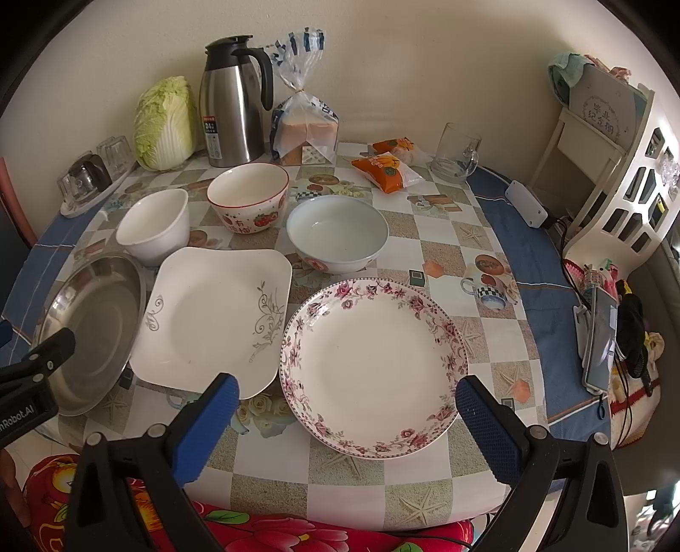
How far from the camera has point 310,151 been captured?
423 mm

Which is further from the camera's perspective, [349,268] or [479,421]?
[349,268]

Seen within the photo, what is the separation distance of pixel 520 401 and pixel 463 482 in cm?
12.1

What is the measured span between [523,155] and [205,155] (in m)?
0.808

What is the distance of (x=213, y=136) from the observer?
38.4cm

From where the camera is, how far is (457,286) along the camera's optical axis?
12.75 inches

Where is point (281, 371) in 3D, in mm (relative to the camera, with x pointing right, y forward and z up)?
(-54, 213, -62)

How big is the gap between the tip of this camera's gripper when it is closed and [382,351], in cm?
13.7

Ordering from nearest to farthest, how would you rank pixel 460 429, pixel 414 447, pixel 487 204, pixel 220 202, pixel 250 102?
pixel 414 447
pixel 460 429
pixel 220 202
pixel 250 102
pixel 487 204

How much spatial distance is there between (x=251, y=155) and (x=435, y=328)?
18.60 inches

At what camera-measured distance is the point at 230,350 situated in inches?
9.55

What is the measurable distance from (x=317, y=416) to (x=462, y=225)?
370mm

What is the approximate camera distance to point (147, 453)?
49 millimetres

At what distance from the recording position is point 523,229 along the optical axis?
16.87 inches

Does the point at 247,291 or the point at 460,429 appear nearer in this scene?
the point at 460,429

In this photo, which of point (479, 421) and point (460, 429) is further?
point (460, 429)

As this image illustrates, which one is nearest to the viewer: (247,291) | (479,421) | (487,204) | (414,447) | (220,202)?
(479,421)

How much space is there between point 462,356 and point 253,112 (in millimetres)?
531

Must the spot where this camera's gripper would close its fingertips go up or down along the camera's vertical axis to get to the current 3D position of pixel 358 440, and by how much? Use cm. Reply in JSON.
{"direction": "down", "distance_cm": 8.6}

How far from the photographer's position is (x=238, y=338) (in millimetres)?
250

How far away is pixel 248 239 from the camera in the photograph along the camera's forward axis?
33.5 centimetres

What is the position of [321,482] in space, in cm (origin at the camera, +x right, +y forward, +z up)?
(-2.1, 18.6, -16.0)

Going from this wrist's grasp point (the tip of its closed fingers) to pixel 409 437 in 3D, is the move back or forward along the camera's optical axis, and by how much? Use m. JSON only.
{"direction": "forward", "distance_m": 0.076}

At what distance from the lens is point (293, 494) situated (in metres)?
0.176

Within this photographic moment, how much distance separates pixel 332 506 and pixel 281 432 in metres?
0.084

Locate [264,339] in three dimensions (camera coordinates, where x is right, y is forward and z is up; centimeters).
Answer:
(-7.9, 24.6, -4.0)

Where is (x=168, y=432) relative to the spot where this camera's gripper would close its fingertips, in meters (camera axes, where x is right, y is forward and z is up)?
(-0.057, -0.069, -0.005)
